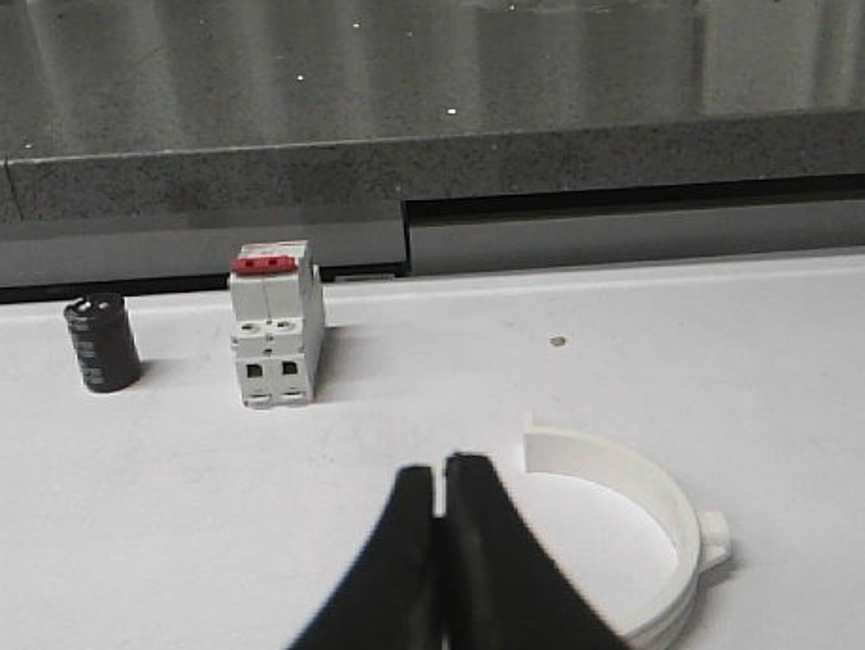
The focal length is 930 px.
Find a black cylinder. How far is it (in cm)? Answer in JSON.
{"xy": [104, 342], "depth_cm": 48.4}
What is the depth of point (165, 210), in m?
0.555
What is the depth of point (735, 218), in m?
0.578
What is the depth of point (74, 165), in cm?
54.1
